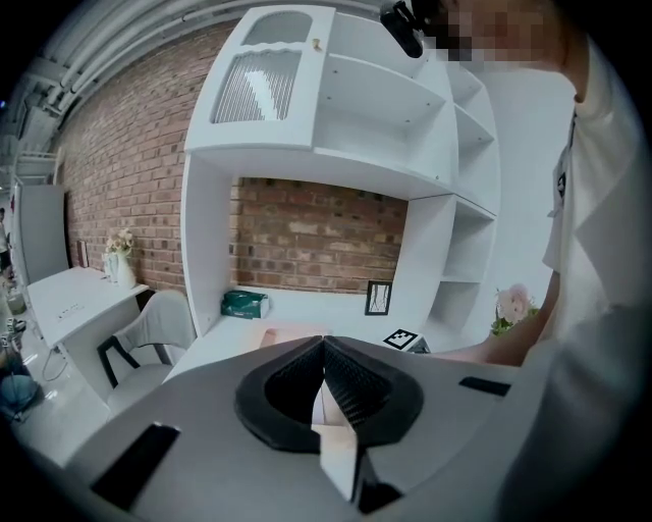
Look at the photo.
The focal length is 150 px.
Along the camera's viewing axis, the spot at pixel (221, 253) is 48.8 cm out.
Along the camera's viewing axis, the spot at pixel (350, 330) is 53.5 cm out.
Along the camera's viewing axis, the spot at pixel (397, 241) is 68.7 cm out.
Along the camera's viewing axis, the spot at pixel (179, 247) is 57.4 cm out.
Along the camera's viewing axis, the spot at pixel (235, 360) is 6.9 cm out.
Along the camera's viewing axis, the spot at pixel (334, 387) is 8.9 cm out.
